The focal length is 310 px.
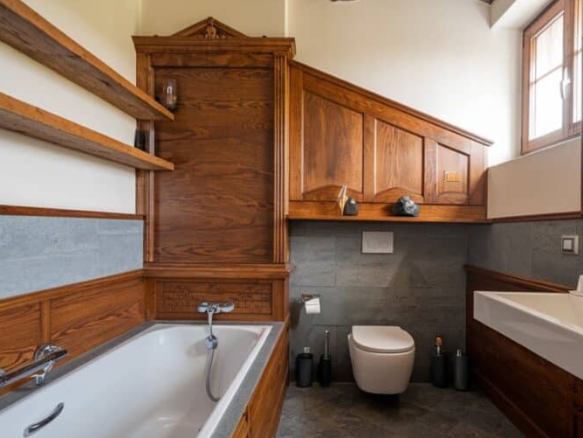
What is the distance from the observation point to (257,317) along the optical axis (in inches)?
80.6

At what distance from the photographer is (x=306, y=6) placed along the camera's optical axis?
2.36 meters

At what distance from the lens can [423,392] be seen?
6.61 feet

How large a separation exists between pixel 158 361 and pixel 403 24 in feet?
9.20

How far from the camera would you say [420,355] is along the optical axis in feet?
7.16

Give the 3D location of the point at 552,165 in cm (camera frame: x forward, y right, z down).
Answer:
(148, 143, -29)

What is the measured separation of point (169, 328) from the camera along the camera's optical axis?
195cm

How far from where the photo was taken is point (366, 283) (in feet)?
7.43

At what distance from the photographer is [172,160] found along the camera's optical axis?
2.23 meters

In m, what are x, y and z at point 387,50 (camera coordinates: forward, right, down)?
(2.27, 0.75, -1.27)

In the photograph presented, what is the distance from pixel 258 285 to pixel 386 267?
954 millimetres

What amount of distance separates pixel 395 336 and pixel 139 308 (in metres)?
1.64

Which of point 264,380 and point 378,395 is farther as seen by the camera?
point 378,395

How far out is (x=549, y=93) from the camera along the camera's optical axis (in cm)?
186

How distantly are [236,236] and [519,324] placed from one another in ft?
5.51

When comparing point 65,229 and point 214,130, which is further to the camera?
point 214,130

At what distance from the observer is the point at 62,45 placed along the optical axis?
136 centimetres

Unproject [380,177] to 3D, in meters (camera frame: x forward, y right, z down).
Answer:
(2.19, 0.68, -0.30)

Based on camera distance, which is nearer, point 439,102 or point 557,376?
point 557,376

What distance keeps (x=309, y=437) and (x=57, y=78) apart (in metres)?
2.17

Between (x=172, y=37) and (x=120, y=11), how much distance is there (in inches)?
11.3
